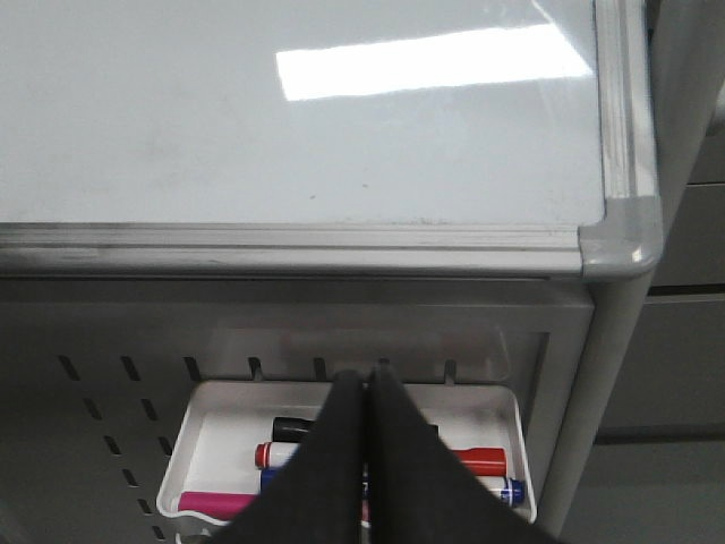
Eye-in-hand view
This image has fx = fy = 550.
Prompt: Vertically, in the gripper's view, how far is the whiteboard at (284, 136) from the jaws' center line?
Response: 0.037 m up

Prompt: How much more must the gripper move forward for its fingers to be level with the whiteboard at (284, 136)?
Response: 0.143 m

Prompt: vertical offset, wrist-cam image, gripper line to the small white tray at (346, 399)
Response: 0.014 m up

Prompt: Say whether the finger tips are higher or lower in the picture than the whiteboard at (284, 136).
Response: lower

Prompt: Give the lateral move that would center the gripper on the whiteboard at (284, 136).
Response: 0.034 m left

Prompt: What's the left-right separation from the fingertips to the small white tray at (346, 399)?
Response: 0.005 m left

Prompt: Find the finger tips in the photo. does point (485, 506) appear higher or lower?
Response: lower

